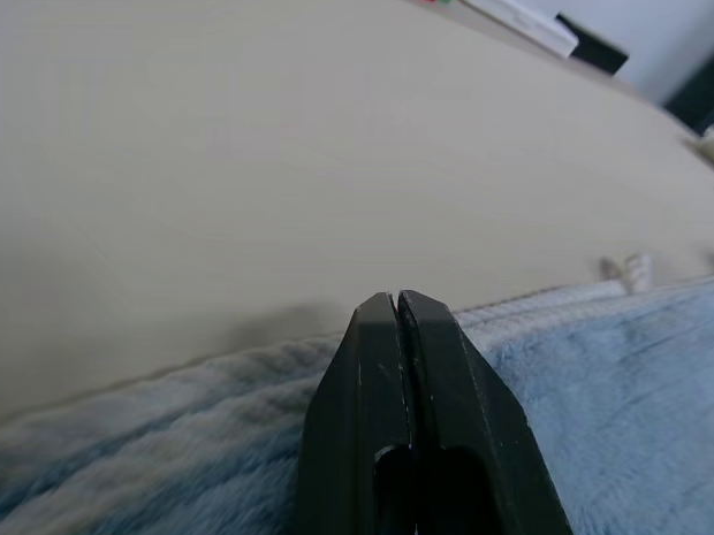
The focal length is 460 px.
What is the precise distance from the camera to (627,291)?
179mm

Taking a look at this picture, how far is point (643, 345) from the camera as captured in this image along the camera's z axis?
147 millimetres

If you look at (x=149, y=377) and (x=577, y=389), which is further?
(x=577, y=389)

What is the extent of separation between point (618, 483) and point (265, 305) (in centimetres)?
9.7

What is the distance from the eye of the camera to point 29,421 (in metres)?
0.069

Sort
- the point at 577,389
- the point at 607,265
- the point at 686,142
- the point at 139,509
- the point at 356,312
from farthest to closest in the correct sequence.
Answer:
the point at 686,142 > the point at 607,265 > the point at 577,389 > the point at 356,312 > the point at 139,509

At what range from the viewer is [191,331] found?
0.089 meters

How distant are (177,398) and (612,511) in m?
0.101

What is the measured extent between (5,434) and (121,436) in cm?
1.6

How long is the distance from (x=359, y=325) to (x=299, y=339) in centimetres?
2.4

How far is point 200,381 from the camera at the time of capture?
0.268 ft

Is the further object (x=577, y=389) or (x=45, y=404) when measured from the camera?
(x=577, y=389)

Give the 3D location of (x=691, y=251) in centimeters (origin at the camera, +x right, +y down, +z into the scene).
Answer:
(21.1, -1.0, 28.5)

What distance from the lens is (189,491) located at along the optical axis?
6.9 centimetres

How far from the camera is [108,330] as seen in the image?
84mm

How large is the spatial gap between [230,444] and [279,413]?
0.39 inches

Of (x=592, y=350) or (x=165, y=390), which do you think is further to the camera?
(x=592, y=350)

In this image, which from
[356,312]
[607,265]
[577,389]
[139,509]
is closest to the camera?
[139,509]

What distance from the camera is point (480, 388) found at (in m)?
0.067

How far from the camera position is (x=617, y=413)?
12.4 cm

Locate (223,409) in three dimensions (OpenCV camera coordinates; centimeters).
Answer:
(-2.3, 2.5, 8.0)

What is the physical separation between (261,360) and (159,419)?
0.073 ft

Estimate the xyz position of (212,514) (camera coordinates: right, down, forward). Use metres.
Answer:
(-0.022, 0.038, 0.068)
